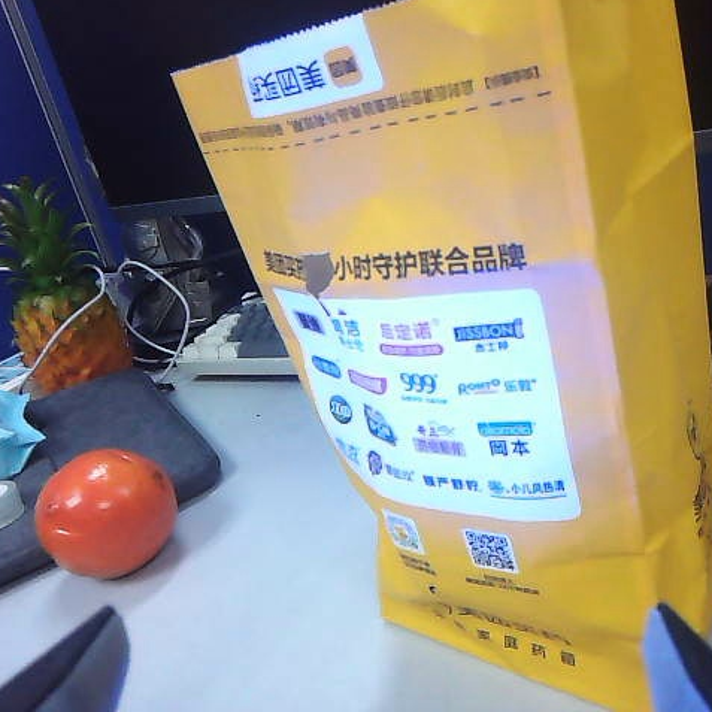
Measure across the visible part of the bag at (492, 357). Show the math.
Actual size ≈ 16.2 cm
Edge pixels: (303, 384), (707, 328)
Size in the image = √((707 − 303)² + (384 − 328)²) = 408 px
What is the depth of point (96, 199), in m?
0.905
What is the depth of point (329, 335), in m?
0.246
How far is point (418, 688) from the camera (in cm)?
31.8
